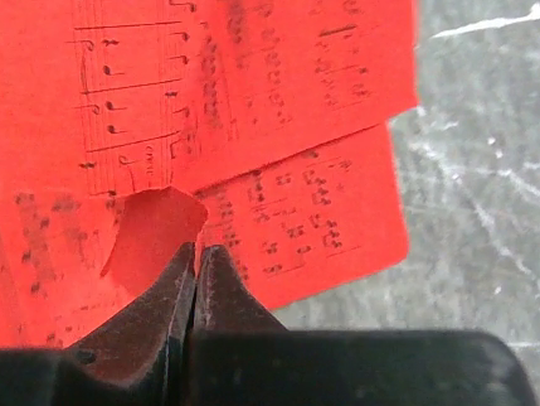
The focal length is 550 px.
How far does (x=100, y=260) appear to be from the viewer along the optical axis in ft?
0.821

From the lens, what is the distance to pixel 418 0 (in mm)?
319

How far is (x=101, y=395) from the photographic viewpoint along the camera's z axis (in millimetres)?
42

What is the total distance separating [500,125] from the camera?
1.148 ft

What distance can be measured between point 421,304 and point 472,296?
3.9 cm

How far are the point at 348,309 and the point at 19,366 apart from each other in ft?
0.947

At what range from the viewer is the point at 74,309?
246 millimetres

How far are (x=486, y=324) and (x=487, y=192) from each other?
83 mm

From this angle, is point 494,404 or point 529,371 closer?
point 494,404

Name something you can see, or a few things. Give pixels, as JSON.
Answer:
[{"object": "red page", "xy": [236, 25]}]

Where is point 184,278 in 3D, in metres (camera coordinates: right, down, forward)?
(-0.018, 0.016, 0.114)

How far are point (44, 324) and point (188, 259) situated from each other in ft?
0.473

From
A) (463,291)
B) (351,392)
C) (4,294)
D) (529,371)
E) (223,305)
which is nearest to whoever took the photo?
(351,392)

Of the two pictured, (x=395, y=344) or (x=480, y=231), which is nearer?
(x=395, y=344)

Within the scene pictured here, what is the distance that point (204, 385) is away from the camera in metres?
0.032

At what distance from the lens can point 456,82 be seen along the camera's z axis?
1.095ft

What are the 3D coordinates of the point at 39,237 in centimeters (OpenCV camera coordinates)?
(-10.4, 1.6, 23.8)

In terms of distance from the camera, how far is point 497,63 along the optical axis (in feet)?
1.135
